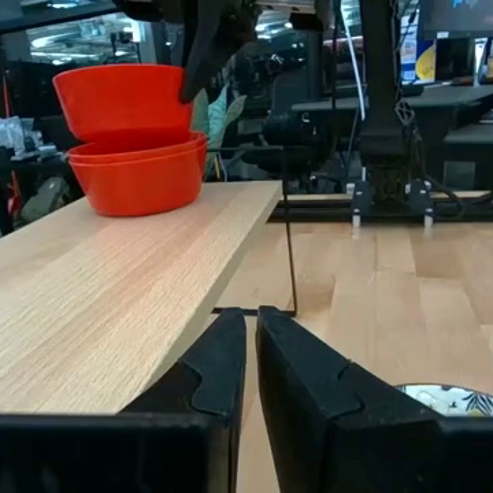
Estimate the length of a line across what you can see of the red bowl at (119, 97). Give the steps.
Real span ≈ 5.8 cm
Opposite edges: (123, 65), (123, 141)
Apparent span = 141 − 65 = 76 px
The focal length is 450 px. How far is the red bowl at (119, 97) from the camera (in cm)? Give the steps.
Depth = focal length × real span ÷ apparent span = 450 × 5.8 ÷ 76 = 34.3 cm
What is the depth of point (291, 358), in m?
0.077
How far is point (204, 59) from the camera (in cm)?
34.3
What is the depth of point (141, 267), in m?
0.269
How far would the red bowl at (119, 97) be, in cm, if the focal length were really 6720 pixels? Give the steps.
Depth = focal length × real span ÷ apparent span = 6720 × 5.8 ÷ 76 = 512.8 cm
